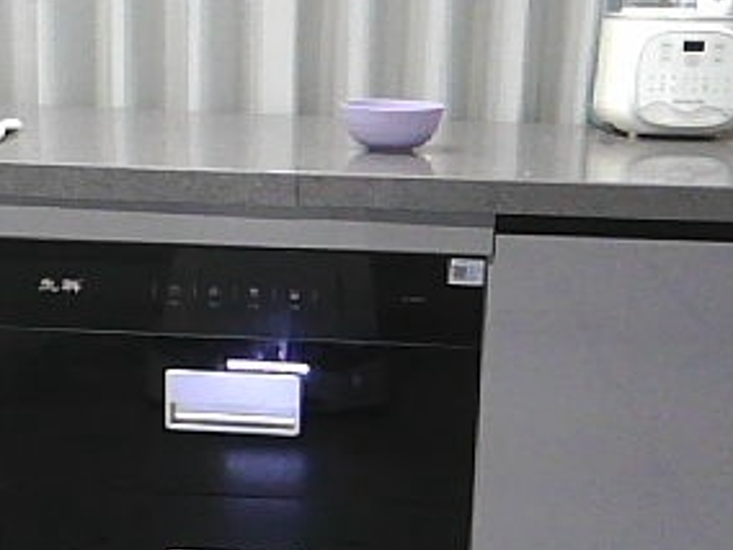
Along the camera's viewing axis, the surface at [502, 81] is 2053 mm out.
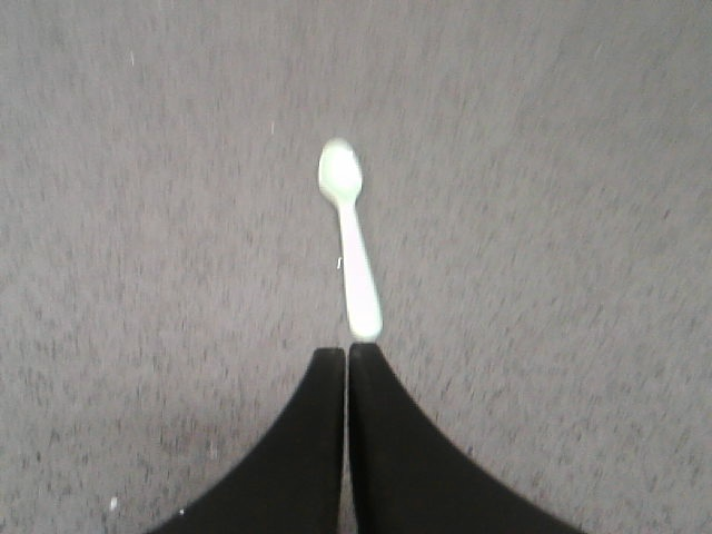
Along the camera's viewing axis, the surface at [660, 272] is 410 mm out.
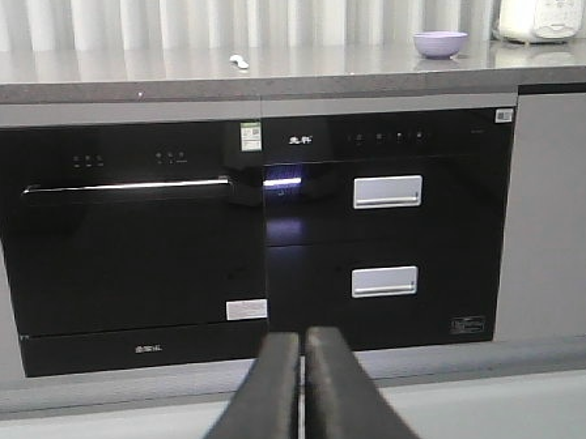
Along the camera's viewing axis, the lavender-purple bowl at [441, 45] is 1558 mm out.
